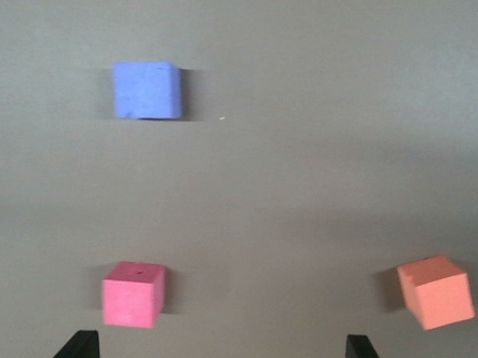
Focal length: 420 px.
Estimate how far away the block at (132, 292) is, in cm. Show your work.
True size ~ 8.0 cm
Opposite edges: (130, 325), (135, 262)
Size in the image = sqrt((135 - 130)**2 + (325 - 262)**2) = 63 px
Depth = focal length * true size / size in the image = 420 * 8.0 / 63 = 53.3 cm
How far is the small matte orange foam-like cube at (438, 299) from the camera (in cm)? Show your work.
True size ~ 8.3 cm
Opposite edges: (428, 257), (445, 324)
Size in the image = sqrt((445 - 428)**2 + (324 - 257)**2) = 69 px
Depth = focal length * true size / size in the image = 420 * 8.3 / 69 = 50.5 cm
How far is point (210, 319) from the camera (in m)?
0.567
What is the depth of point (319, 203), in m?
0.529
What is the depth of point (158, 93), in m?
0.449
